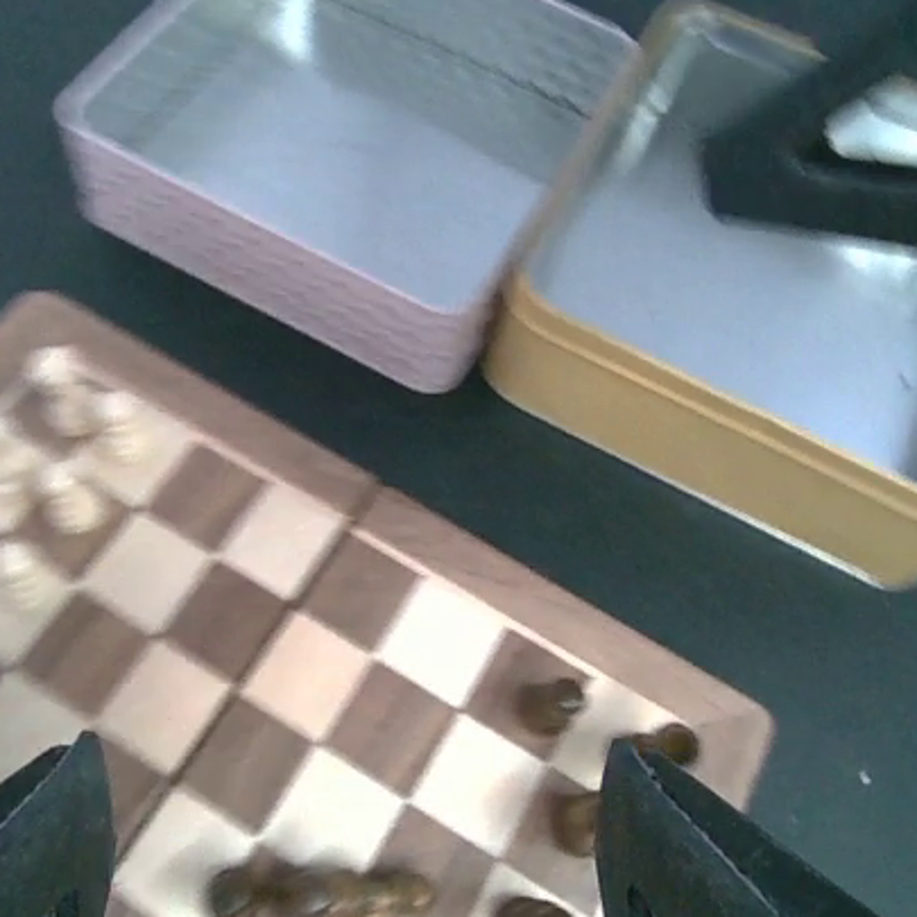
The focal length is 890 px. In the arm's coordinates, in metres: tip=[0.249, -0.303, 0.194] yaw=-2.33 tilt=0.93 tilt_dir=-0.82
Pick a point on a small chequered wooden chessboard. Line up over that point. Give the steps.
Small chequered wooden chessboard: pixel (295, 655)
Spot straight below the gripper: (311, 885)
Gap right in the picture ≈ -0.007 m
Gap up in the picture ≈ 0.064 m
Picture right, in the arm's axes = (cos(yaw), sin(yaw)) = (cos(-2.33), sin(-2.33)) = (-0.688, -0.725)
Picture up, in the arm's axes = (-sin(yaw), cos(yaw)) = (0.725, -0.688)
Move = gap right * picture right + gap up * picture up = -0.007 * (-0.688, -0.725) + 0.064 * (0.725, -0.688) = (0.051, -0.039) m
New position = tip + move = (0.249, -0.303) + (0.051, -0.039) = (0.300, -0.342) m
Length of the move = sqrt(0.051^2 + (-0.039)^2) = 0.064 m
Lined up before the move (within 0.02 m)? 0.064 >= 0.02, so no
